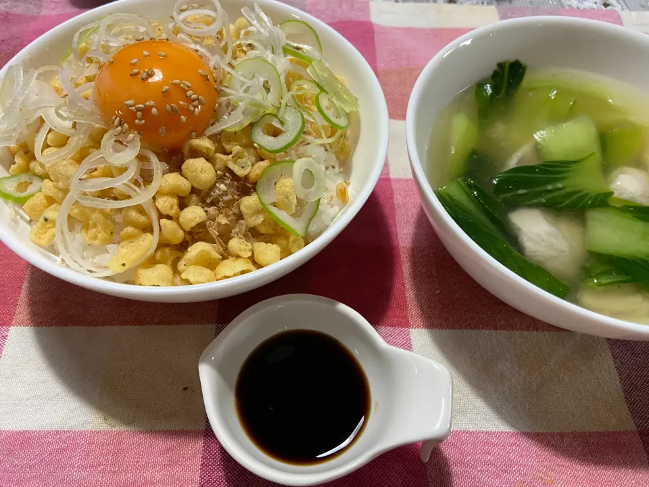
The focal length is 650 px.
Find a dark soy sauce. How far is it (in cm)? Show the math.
Position in the image: (302, 398)
Endpoints: (257, 346), (345, 448)
Size in the image = sqrt((345 - 257)^2 + (448 - 346)^2) = 135 px
Real size: about 4.5 cm
Depth = focal length * real size / size in the image = 650 * 4.5 / 135 = 21.7 cm
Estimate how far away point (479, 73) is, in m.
0.261
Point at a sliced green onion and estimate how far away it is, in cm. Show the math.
Position in the image: (269, 199)
Endpoints: (266, 169), (305, 235)
Size in the image = sqrt((305 - 266)^2 + (235 - 169)^2) = 77 px
Real size: about 2.7 cm
Depth = focal length * real size / size in the image = 650 * 2.7 / 77 = 22.8 cm
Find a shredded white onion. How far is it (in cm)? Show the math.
Position in the image: (135, 197)
Endpoints: (86, 205), (161, 171)
Size in the image = sqrt((161 - 86)^2 + (205 - 171)^2) = 82 px
Real size: about 2.9 cm
Depth = focal length * real size / size in the image = 650 * 2.9 / 82 = 23.0 cm
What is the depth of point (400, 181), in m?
0.278
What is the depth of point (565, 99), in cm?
26.6
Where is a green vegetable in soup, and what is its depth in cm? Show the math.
Position in the image: (493, 232)
Endpoints: (447, 184), (560, 297)
Size in the image = sqrt((560 - 447)^2 + (297 - 184)^2) = 160 px
Real size: about 5.6 cm
Depth = focal length * real size / size in the image = 650 * 5.6 / 160 = 22.7 cm
